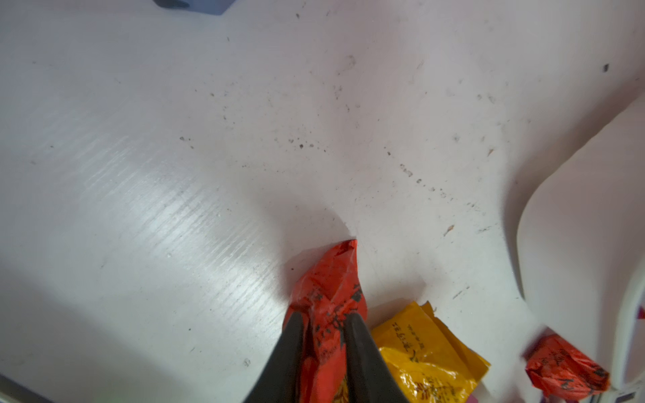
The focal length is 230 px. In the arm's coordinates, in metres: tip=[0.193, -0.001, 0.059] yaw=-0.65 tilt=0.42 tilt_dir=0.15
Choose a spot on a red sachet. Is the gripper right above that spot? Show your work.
Red sachet: pixel (563, 372)
Where the gripper would land: (323, 326)
Offset right in the image: about 0.235 m
Offset up in the image: about -0.118 m
Image right, in the arm's axes = (cos(yaw), sin(yaw)) = (cos(-0.65), sin(-0.65)) = (0.796, -0.605)
Image up, in the arm's axes = (-sin(yaw), cos(yaw)) = (0.605, 0.796)
Move = offset right * image right + offset up * image up = 0.235 * (0.796, -0.605) + (-0.118) * (0.605, 0.796) = (0.116, -0.236) m
Goal = tip + move = (0.193, -0.001) + (0.116, -0.236) = (0.309, -0.237) m
Length of the move = sqrt(0.116^2 + (-0.236)^2) = 0.263 m
Lined up (within 0.02 m)? 0.263 >= 0.02, so no
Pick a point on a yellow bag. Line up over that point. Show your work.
Yellow bag: pixel (437, 370)
Where the gripper would land: (323, 326)
Offset right in the image: about 0.069 m
Offset up in the image: about -0.047 m
Image right, in the arm's axes = (cos(yaw), sin(yaw)) = (cos(-0.65), sin(-0.65)) = (0.796, -0.605)
Image up, in the arm's axes = (-sin(yaw), cos(yaw)) = (0.605, 0.796)
Move = offset right * image right + offset up * image up = 0.069 * (0.796, -0.605) + (-0.047) * (0.605, 0.796) = (0.026, -0.079) m
Goal = tip + move = (0.193, -0.001) + (0.026, -0.079) = (0.219, -0.080) m
Length of the move = sqrt(0.026^2 + (-0.079)^2) = 0.083 m
Already lined up (within 0.02 m)? 0.083 >= 0.02, so no
